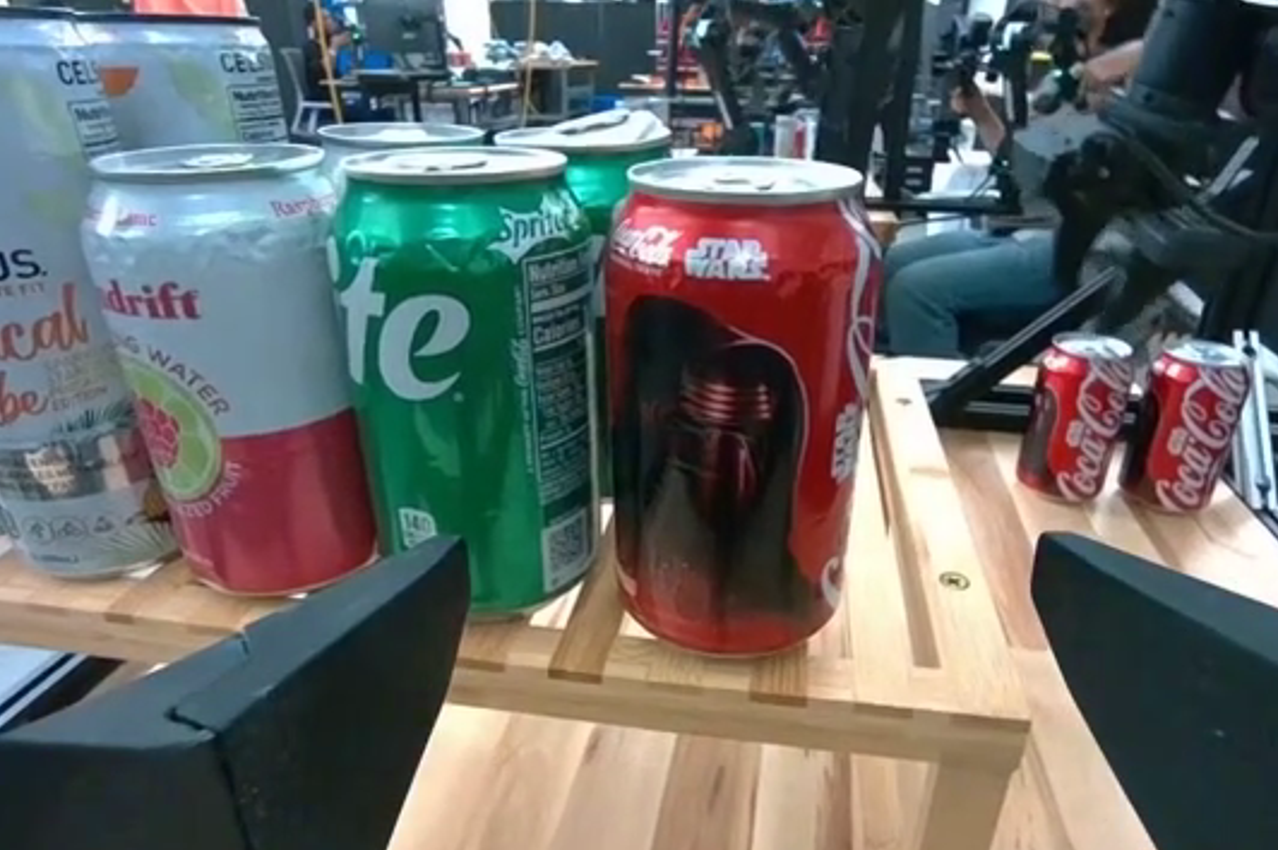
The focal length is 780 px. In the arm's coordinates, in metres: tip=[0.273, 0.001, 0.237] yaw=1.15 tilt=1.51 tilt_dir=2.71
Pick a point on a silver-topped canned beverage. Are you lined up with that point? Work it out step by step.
Silver-topped canned beverage: at (13, 332)
Where the gripper would land if it went straight down: below the picture
Error right in the picture ~ -0.185 m
Error up in the picture ~ 0.101 m
Picture right, in the arm's axes = (cos(yaw), sin(yaw)) = (cos(1.15), sin(1.15)) = (0.408, 0.913)
Picture up, in the arm's axes = (-sin(yaw), cos(yaw)) = (-0.913, 0.408)
Move = error right * picture right + error up * picture up = -0.185 * (0.408, 0.913) + 0.101 * (-0.913, 0.408) = (-0.168, -0.128) m
New position = tip + move = (0.273, 0.001) + (-0.168, -0.128) = (0.105, -0.127) m
Length of the move = sqrt((-0.168)**2 + (-0.128)**2) = 0.211 m
Lined up (within 0.02 m)? 0.211 >= 0.02, so no
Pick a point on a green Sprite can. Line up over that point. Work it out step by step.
Green Sprite can: at (611, 140)
Where the gripper would land if it went straight down: below the picture
Error right in the picture ~ -0.034 m
Error up in the picture ~ 0.149 m
Picture right, in the arm's axes = (cos(yaw), sin(yaw)) = (cos(1.15), sin(1.15)) = (0.408, 0.913)
Picture up, in the arm's axes = (-sin(yaw), cos(yaw)) = (-0.913, 0.408)
Move = error right * picture right + error up * picture up = -0.034 * (0.408, 0.913) + 0.149 * (-0.913, 0.408) = (-0.150, 0.030) m
New position = tip + move = (0.273, 0.001) + (-0.150, 0.030) = (0.123, 0.031) m
Length of the move = sqrt((-0.150)**2 + 0.030**2) = 0.153 m
Already lined up (within 0.02 m)? 0.153 >= 0.02, so no
